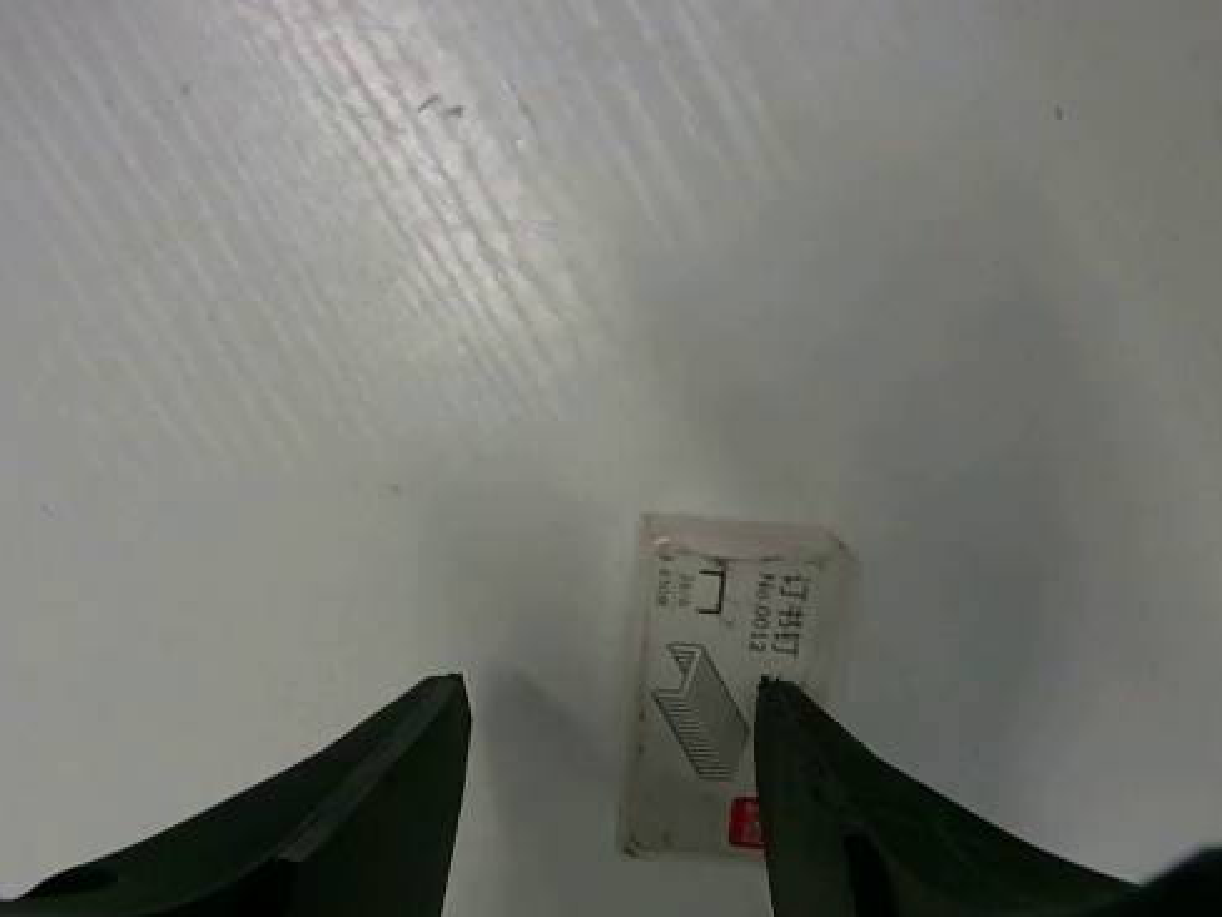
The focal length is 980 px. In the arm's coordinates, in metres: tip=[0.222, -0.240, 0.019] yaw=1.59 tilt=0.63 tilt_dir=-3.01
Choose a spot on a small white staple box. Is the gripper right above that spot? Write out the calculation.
Small white staple box: pixel (727, 682)
Going straight down, the gripper lands at: (614, 668)
Offset right in the picture: about 0.019 m
Offset up in the picture: about 0.002 m
Picture right, in the arm's axes = (cos(yaw), sin(yaw)) = (cos(1.59), sin(1.59)) = (-0.019, 1.000)
Picture up, in the arm's axes = (-sin(yaw), cos(yaw)) = (-1.000, -0.019)
Move = offset right * picture right + offset up * picture up = 0.019 * (-0.019, 1.000) + 0.002 * (-1.000, -0.019) = (-0.002, 0.019) m
Target = tip + move = (0.222, -0.240) + (-0.002, 0.019) = (0.220, -0.221) m
Length of the move = sqrt((-0.002)^2 + 0.019^2) = 0.019 m
Lined up (within 0.02 m)? 0.019 < 0.02, so yes
